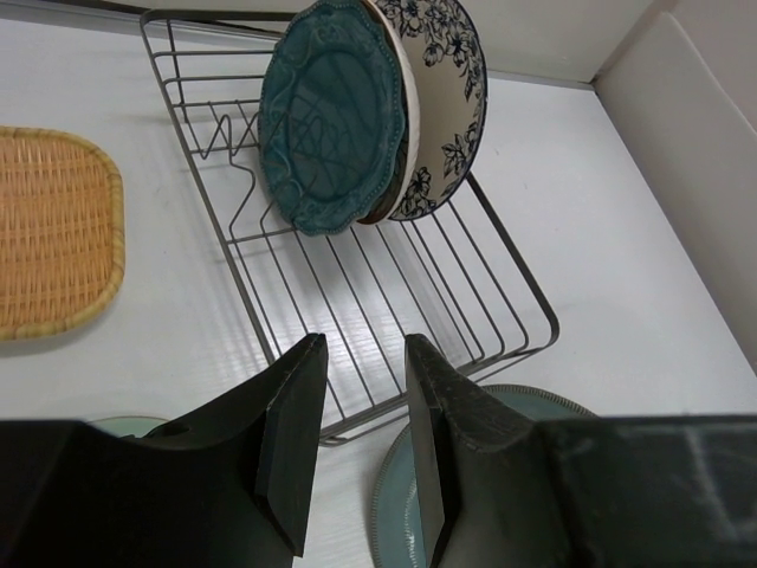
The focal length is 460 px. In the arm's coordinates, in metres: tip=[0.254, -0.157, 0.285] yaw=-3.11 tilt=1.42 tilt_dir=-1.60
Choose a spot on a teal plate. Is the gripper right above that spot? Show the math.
Teal plate: at (332, 115)
Where the gripper would land: (257, 469)
Gap right in the image ≈ 0.015 m
Gap up in the image ≈ 0.278 m
Image right, in the arm's axes = (cos(yaw), sin(yaw)) = (cos(-3.11), sin(-3.11)) = (-1.000, -0.032)
Image up, in the arm's axes = (-sin(yaw), cos(yaw)) = (0.032, -1.000)
Move = gap right · image right + gap up · image up = 0.015 · (-1.000, -0.032) + 0.278 · (0.032, -1.000) = (-0.006, -0.278) m
Target = tip + move = (0.254, -0.157) + (-0.006, -0.278) = (0.248, -0.435) m
Length of the move = √((-0.006)² + (-0.278)²) = 0.278 m
Lined up (within 0.02 m)? 0.278 ≥ 0.02, so no
